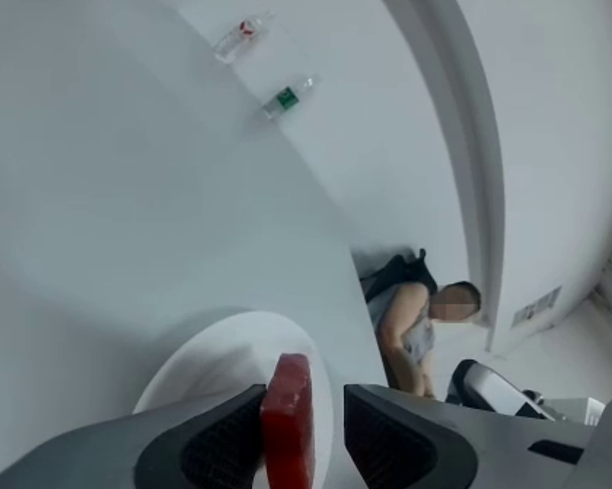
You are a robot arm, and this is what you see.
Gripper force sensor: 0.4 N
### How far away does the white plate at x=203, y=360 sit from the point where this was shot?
9.2 centimeters

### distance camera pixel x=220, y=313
13.1 centimeters

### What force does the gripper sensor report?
0.4 N

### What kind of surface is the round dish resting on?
It is resting on a plain, smooth, pale grey or white tabletop.

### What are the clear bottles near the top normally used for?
They are normally used for holding drinks such as water.

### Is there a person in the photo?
Yes, a person is visible on the right side, beyond the table.

